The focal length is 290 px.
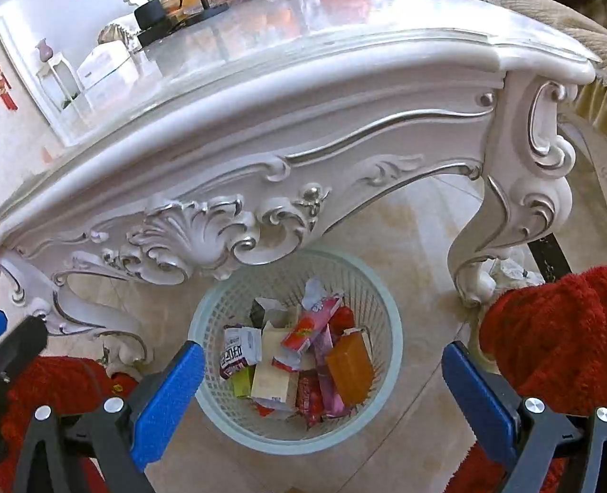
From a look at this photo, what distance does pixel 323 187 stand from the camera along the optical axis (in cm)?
24.4

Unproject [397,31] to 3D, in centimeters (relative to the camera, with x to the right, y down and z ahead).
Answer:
(5.2, -12.7, 13.0)

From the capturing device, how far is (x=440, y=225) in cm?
58.8

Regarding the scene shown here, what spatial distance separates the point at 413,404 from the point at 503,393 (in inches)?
17.08

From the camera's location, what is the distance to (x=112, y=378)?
1.473 feet

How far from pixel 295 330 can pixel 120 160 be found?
0.255 metres

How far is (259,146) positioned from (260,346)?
0.752 ft

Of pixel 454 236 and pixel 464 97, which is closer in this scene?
pixel 464 97

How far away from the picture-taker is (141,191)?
0.199m

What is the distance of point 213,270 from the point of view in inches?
11.83

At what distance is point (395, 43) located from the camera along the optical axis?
0.424 ft

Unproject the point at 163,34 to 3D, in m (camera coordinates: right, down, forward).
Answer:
(-0.351, -0.517, 0.507)

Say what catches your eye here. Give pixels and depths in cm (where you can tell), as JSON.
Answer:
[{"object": "red fluffy cushion", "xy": [604, 342]}, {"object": "trash", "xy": [295, 356], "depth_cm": 30.6}, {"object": "bin", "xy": [390, 328], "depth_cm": 28.2}]

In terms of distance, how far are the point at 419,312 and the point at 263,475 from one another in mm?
420

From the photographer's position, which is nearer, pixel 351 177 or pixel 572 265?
pixel 351 177

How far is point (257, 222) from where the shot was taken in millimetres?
259

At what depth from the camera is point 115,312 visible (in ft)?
1.514

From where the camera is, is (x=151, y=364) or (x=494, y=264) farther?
(x=151, y=364)
